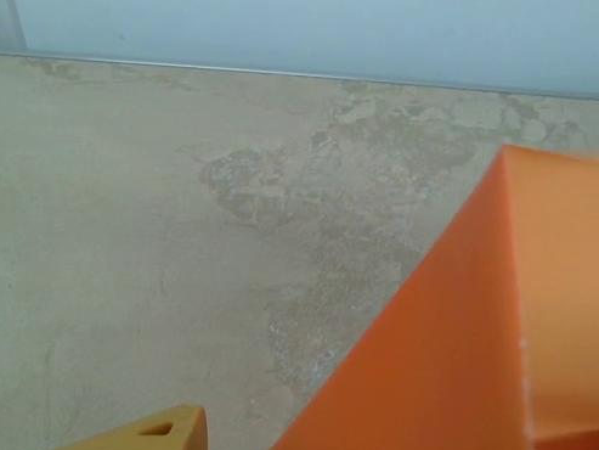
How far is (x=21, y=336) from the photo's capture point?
0.245 meters

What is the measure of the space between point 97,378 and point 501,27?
0.539 metres

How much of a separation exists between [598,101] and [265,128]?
1.269 feet

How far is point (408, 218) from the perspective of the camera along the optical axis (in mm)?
367

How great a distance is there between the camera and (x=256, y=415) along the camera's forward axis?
0.800 feet

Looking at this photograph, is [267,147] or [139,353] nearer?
[139,353]

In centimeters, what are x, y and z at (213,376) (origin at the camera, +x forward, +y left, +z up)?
(25.3, 4.7, -8.3)

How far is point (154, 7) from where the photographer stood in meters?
0.475

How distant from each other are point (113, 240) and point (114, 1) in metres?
0.290

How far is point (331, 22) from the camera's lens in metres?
0.514

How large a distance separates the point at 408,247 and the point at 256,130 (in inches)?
6.26

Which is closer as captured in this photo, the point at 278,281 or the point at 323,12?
the point at 278,281

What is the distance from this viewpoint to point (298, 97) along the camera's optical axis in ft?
1.464

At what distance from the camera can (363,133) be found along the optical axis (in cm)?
42.8

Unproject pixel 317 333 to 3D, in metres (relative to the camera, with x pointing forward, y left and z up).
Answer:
(0.284, -0.011, -0.066)

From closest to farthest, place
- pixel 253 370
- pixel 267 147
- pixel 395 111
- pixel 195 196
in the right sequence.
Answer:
pixel 253 370
pixel 195 196
pixel 267 147
pixel 395 111

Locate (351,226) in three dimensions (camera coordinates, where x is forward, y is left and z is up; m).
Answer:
(0.349, -0.037, -0.002)

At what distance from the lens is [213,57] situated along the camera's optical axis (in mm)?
525

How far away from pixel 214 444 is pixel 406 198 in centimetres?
23.6

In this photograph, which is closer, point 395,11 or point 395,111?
point 395,111

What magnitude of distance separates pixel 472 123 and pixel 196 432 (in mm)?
452

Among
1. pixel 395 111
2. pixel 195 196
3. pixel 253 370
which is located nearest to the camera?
pixel 253 370

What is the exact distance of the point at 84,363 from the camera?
24.3 cm
